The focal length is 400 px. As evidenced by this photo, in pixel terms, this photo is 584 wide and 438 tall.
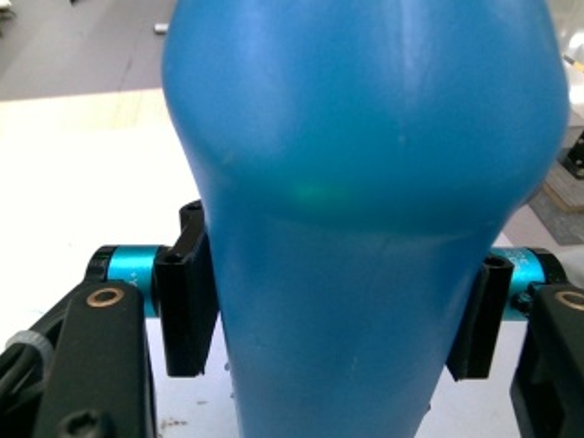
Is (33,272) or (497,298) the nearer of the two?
(497,298)

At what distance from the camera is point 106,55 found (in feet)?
7.25

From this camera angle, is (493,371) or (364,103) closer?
(364,103)

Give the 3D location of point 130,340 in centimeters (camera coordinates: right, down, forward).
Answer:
(-2.5, 1.9, 5.9)

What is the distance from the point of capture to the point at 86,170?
33.2cm

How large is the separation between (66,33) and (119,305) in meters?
2.99

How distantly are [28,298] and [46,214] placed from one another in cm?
7.7

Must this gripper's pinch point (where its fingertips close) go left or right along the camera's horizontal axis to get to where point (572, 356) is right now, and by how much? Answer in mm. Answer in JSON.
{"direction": "right", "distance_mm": 35}

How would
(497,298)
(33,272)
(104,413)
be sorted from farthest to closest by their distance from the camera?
1. (33,272)
2. (497,298)
3. (104,413)

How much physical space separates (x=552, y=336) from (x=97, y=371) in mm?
70

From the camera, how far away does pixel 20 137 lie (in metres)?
0.39

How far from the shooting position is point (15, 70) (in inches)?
81.62

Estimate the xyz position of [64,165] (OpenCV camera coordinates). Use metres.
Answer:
(-0.198, -0.047, 0.337)

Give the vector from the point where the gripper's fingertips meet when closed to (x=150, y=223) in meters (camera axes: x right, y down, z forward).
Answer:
(-0.111, -0.004, 0.177)

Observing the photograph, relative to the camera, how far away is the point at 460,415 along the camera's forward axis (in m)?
0.20

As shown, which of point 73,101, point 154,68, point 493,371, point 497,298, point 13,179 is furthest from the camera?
point 154,68

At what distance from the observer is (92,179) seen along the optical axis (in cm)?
32.4

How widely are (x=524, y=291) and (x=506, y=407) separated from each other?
161 mm

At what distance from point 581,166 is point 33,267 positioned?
1.72 m

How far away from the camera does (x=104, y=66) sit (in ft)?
6.94

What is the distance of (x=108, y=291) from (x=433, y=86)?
0.208 feet

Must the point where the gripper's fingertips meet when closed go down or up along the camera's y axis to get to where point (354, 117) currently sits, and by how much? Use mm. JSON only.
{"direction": "up", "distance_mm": 19}

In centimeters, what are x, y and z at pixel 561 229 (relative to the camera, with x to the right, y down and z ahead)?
(84.0, 3.1, 125.7)

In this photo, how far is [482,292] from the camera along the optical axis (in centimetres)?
8.1

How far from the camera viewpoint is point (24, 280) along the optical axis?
0.25 meters

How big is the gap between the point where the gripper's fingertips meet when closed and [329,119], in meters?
0.07

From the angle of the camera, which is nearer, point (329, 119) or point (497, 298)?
point (329, 119)
